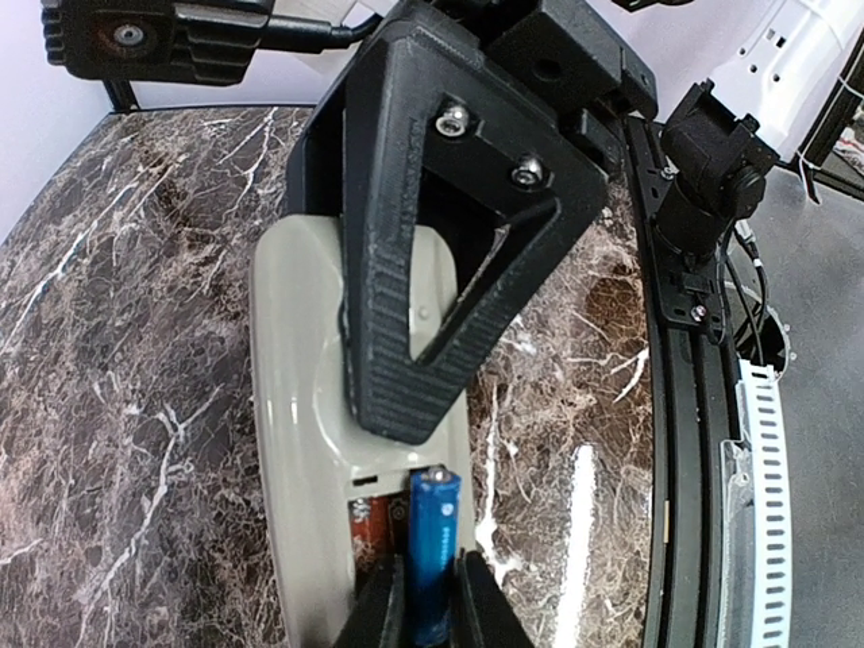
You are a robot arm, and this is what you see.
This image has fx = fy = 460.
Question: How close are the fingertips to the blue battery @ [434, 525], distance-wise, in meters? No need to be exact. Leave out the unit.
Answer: 0.02

